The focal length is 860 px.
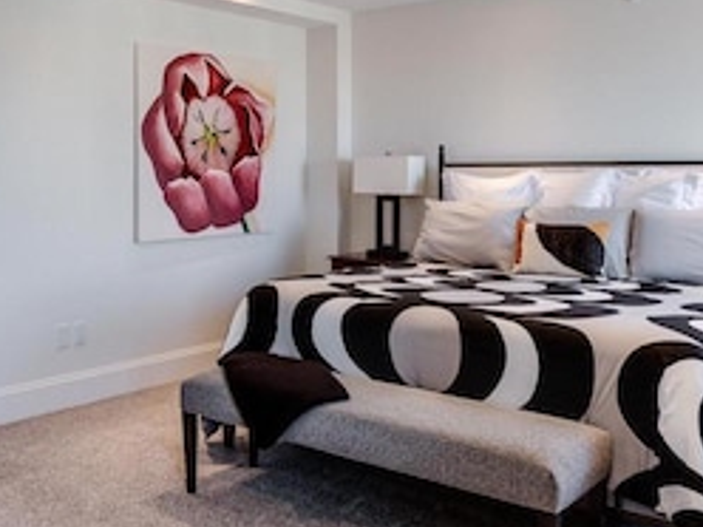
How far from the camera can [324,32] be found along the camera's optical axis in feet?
19.4

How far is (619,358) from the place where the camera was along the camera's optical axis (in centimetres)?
293

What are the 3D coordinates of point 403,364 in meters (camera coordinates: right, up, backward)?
(0.17, -0.36, -3.34)

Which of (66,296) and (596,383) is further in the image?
(66,296)

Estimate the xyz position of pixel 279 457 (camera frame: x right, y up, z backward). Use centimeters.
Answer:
(-34, -83, -386)

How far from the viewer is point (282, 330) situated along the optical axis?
12.1 feet

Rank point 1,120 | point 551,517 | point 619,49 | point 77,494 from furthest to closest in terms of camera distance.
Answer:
point 619,49, point 1,120, point 77,494, point 551,517

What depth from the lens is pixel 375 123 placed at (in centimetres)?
594

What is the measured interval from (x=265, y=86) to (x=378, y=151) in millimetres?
914

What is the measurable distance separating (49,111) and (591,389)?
290cm

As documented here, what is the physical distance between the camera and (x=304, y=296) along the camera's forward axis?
12.0 feet

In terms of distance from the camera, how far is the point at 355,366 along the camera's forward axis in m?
3.46

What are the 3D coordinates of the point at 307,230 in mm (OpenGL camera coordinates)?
(-331, 244, -6110)

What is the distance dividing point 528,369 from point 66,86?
2746mm

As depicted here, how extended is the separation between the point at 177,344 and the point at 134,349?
346 millimetres

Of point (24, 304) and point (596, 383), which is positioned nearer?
point (596, 383)

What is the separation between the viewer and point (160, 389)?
494 cm

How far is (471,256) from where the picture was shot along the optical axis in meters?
4.72

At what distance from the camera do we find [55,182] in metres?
4.33

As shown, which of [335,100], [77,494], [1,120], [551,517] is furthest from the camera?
[335,100]

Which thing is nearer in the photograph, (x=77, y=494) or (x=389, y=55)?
(x=77, y=494)

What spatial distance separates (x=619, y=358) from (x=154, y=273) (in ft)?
9.39

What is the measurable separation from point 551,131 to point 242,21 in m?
2.03
